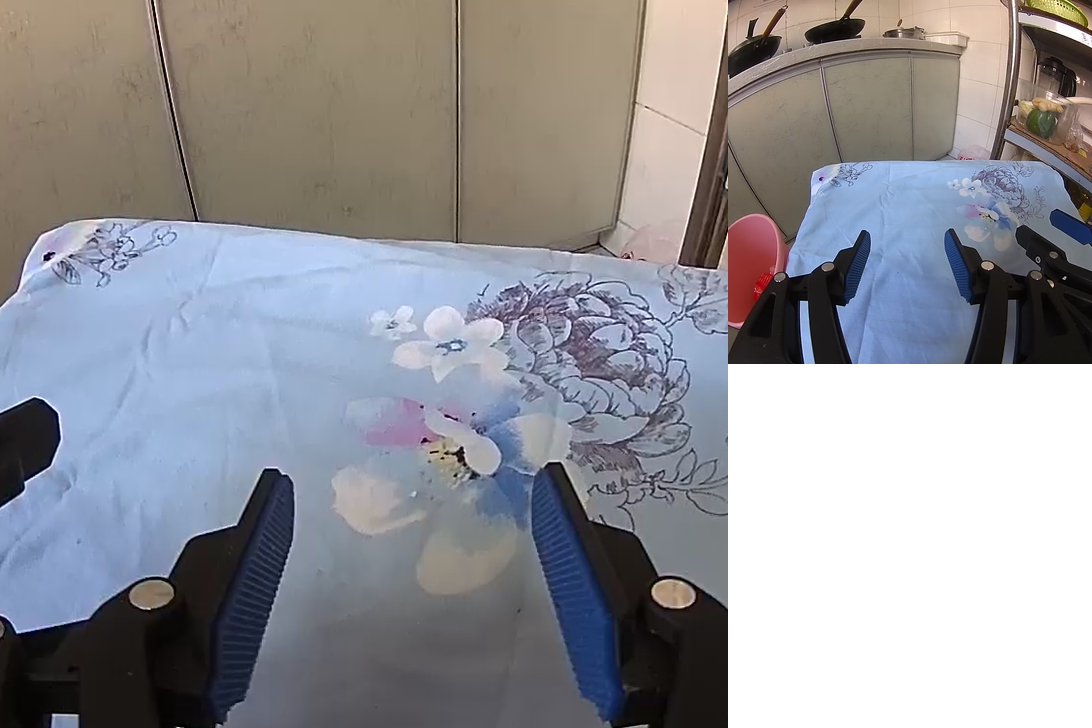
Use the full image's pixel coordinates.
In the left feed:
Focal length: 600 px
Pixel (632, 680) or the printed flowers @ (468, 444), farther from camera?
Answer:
The printed flowers @ (468, 444)
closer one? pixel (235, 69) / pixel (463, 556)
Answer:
Pixel (463, 556)
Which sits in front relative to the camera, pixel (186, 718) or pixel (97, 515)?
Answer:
Pixel (186, 718)
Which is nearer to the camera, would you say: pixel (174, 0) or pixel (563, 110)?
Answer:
Pixel (174, 0)
